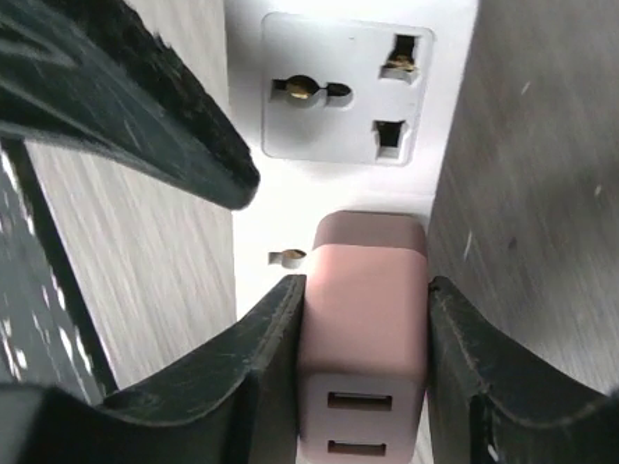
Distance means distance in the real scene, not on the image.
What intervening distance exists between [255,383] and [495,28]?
168 millimetres

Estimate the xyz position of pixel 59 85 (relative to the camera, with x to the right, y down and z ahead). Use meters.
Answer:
(-0.039, -0.023, 0.098)

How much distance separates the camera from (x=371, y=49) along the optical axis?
11.8 cm

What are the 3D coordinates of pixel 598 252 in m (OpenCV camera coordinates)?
(0.104, 0.008, 0.206)

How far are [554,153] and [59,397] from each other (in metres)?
0.198

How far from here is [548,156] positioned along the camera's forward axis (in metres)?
0.207

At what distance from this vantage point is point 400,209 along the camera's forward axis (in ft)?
0.471

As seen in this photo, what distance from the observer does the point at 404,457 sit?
0.125 metres

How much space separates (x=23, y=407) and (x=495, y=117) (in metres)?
0.199

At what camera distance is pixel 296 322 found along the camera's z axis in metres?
0.122

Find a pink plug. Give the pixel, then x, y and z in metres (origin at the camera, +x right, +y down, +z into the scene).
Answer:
[363,335], at (0.011, 0.020, 0.117)

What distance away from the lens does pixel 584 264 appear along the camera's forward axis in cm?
20.9

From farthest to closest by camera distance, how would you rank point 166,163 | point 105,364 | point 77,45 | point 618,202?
point 105,364
point 618,202
point 166,163
point 77,45

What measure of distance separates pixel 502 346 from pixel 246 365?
0.040 meters

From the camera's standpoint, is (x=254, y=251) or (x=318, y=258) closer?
(x=318, y=258)

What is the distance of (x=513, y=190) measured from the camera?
21.3 cm

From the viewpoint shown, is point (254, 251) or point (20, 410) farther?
point (254, 251)

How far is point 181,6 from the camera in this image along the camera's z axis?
0.812ft
